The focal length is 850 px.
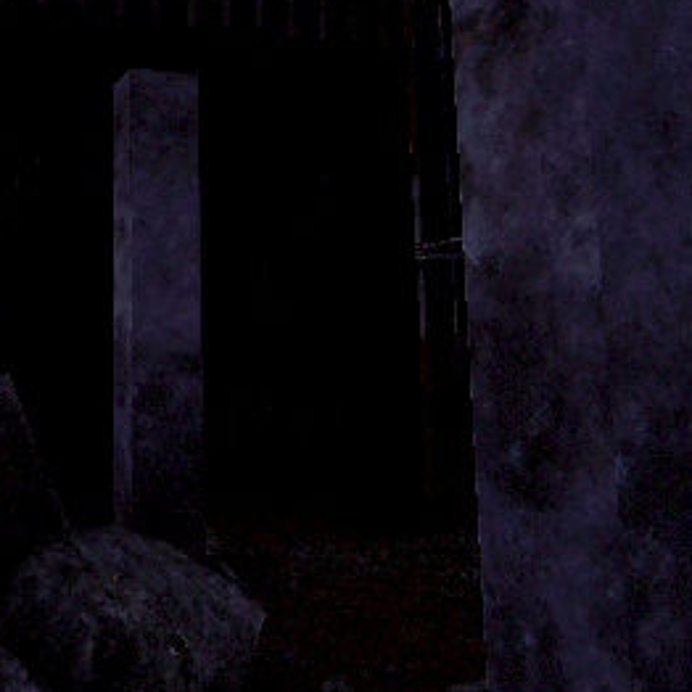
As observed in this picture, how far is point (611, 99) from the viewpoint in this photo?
2464 mm

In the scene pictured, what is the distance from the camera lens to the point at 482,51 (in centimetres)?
281

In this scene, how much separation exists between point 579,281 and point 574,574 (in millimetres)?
832

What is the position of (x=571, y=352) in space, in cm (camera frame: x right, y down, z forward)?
(64, 0, 254)

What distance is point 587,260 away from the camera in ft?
8.09

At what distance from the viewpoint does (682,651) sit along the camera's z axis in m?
2.53

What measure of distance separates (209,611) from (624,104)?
341 cm

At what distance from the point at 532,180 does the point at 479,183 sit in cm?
26

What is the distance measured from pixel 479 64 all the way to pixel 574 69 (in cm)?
45

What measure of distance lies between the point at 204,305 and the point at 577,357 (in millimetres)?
8888

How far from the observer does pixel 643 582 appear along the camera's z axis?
2468 millimetres

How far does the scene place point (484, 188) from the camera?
283 cm

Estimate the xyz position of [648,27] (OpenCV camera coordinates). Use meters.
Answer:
(0.90, -0.96, 2.54)

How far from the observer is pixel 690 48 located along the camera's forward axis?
8.62 ft

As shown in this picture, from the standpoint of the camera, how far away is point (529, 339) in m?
2.69

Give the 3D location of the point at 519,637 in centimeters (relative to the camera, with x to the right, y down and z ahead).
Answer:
(51, 87, 282)

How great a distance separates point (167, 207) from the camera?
22.7 feet
